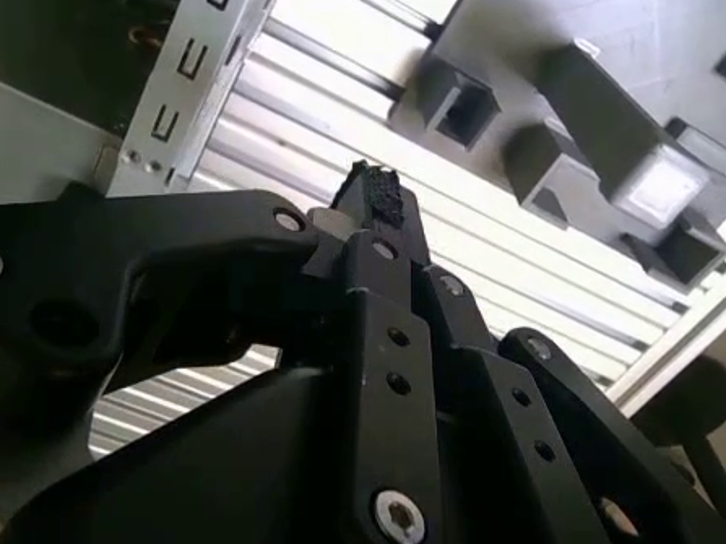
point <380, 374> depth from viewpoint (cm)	8.3
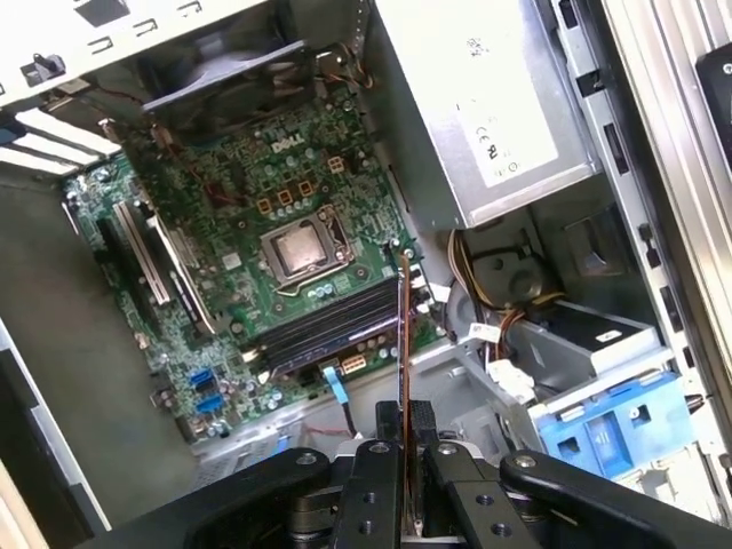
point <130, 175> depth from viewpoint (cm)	36.3
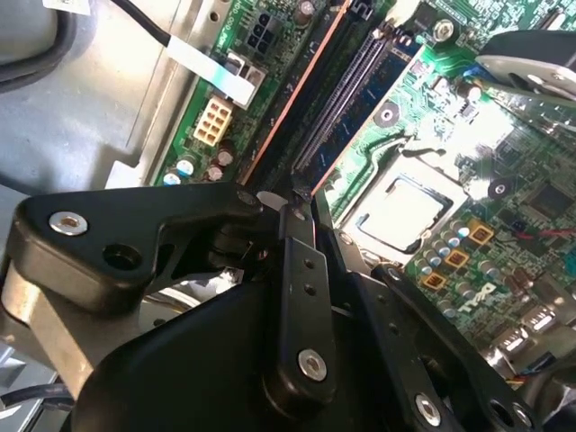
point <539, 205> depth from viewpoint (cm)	18.8
